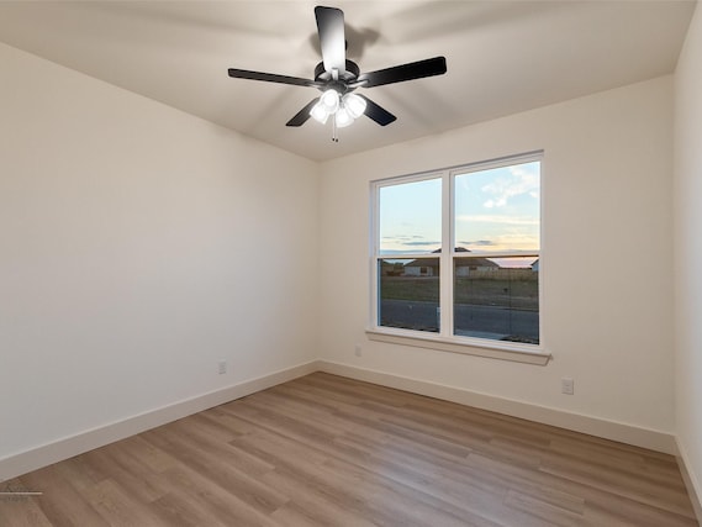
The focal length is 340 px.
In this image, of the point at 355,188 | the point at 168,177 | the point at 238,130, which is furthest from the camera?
the point at 355,188

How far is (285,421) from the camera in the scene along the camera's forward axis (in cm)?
286

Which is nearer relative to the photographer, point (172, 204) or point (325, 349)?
point (172, 204)

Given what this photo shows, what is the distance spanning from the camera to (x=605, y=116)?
2724 mm

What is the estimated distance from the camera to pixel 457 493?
2002mm

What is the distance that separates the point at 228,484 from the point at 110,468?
2.70 ft

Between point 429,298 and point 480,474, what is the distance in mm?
1797

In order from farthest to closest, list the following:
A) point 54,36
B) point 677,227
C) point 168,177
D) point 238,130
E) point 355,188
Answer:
point 355,188 → point 238,130 → point 168,177 → point 677,227 → point 54,36

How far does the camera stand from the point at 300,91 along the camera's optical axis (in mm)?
2624

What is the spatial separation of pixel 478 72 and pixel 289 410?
3.09 metres

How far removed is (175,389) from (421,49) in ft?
10.5

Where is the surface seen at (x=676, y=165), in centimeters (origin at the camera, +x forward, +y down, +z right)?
(241, -65, 217)

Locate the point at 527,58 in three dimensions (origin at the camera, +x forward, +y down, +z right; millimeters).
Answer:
(2293, -1330, 1140)

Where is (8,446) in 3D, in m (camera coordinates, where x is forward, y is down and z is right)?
(2.00, 1.12, -2.10)

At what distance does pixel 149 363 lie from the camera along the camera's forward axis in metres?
2.72

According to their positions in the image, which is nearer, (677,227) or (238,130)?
(677,227)

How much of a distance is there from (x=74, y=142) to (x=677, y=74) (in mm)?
4097

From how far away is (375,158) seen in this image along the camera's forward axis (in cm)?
393

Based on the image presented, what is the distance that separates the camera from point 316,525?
1.71m

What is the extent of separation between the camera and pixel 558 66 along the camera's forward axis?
7.82ft

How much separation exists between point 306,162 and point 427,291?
2.14m

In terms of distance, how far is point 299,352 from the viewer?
410cm

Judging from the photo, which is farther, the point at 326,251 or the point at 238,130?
the point at 326,251
